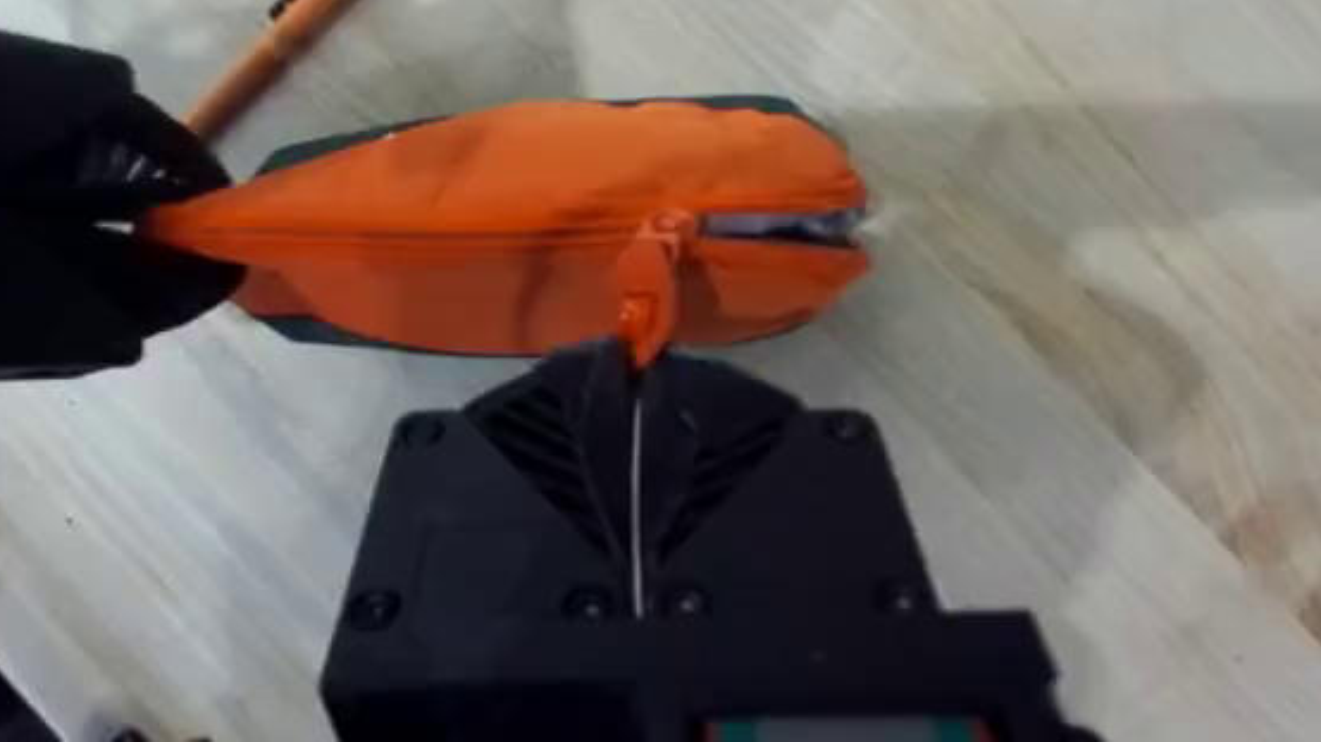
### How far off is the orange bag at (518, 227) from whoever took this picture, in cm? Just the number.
23.4

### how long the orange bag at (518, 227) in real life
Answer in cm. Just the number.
19.5

